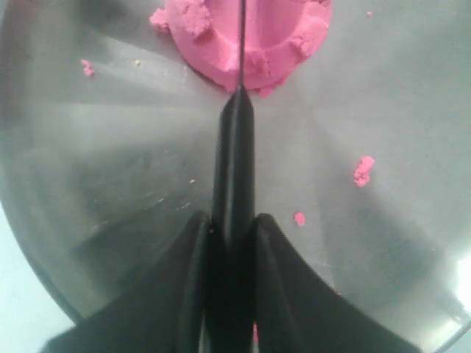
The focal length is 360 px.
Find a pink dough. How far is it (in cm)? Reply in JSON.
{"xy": [363, 168], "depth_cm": 18.3}
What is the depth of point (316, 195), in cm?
17.7
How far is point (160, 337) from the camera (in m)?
0.061
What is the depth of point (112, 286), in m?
0.151
